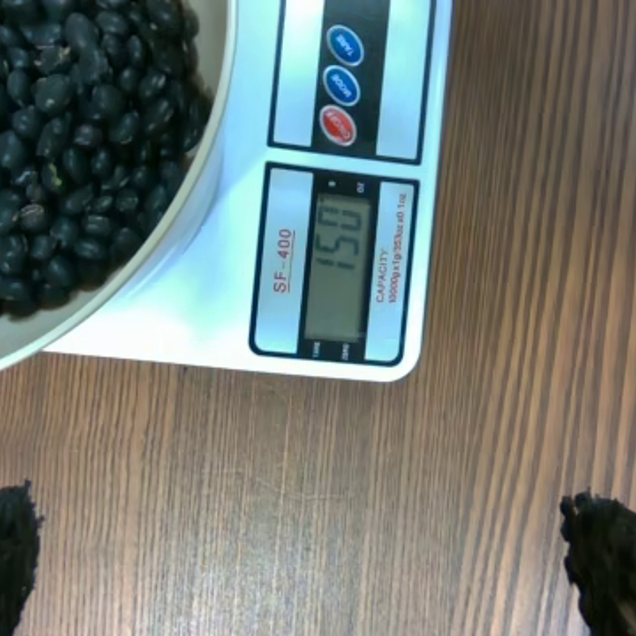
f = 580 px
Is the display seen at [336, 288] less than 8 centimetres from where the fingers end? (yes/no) no
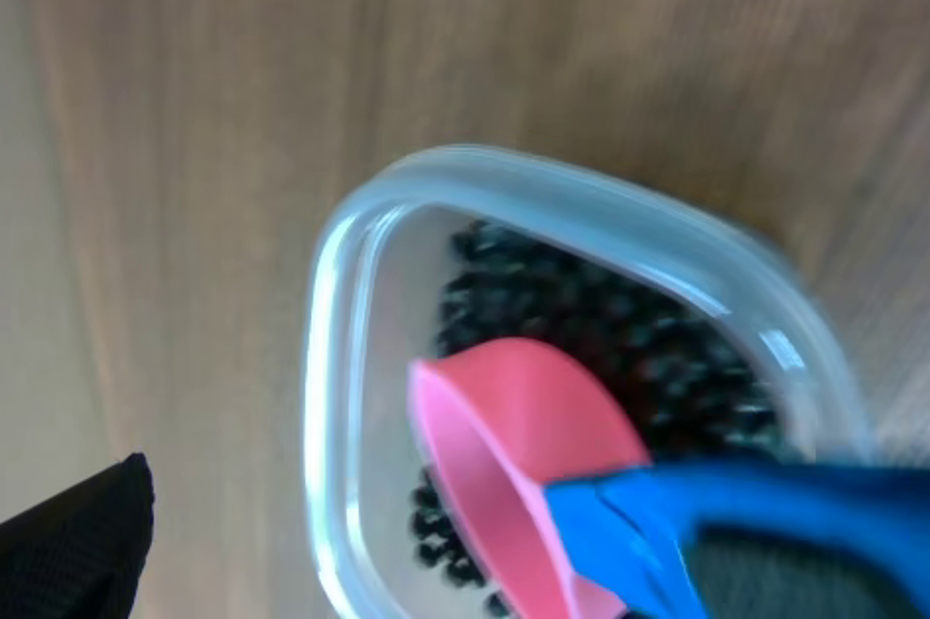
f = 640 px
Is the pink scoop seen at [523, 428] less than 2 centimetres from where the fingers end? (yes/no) no
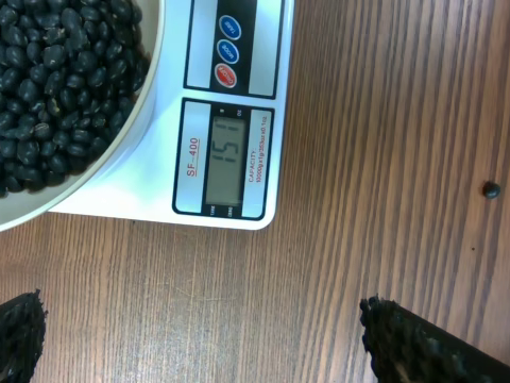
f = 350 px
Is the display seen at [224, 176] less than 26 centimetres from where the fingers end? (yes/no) yes
